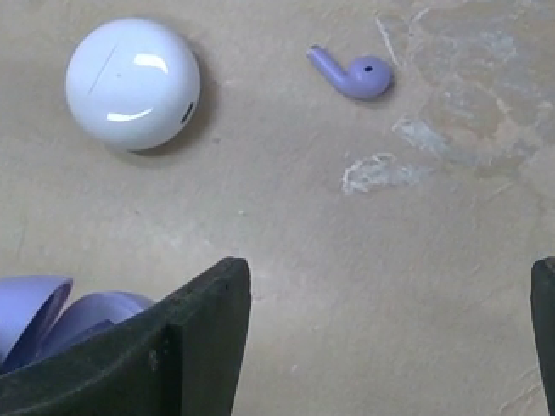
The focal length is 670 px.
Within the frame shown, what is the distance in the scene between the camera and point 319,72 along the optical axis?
0.255m

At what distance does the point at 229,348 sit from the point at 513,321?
127mm

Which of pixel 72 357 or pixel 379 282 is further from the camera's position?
pixel 379 282

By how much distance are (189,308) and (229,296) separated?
21 millimetres

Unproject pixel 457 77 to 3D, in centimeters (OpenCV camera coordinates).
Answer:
(6.7, -4.9, 24.0)

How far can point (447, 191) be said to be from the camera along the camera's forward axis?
0.236 metres

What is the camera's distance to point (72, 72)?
0.850 feet

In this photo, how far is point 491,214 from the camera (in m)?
0.231

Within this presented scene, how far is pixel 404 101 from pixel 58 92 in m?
0.139

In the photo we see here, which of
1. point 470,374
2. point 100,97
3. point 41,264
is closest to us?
point 470,374

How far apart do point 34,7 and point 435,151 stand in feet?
0.576

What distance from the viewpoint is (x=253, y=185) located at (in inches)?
10.09

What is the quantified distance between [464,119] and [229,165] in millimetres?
90

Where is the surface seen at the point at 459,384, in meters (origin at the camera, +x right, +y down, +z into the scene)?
(0.063, 0.062, 0.227)

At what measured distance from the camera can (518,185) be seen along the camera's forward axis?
0.230m

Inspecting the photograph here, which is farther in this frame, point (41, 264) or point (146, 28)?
point (41, 264)

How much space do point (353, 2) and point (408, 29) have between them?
2.4cm

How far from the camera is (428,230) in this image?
0.776 ft

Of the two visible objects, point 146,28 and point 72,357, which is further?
point 146,28

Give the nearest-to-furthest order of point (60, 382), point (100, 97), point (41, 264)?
1. point (60, 382)
2. point (100, 97)
3. point (41, 264)

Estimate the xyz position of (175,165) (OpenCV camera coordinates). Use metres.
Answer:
(-0.038, -0.016, 0.266)

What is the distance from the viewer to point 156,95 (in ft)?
0.819

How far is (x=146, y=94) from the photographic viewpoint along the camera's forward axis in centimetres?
25.0
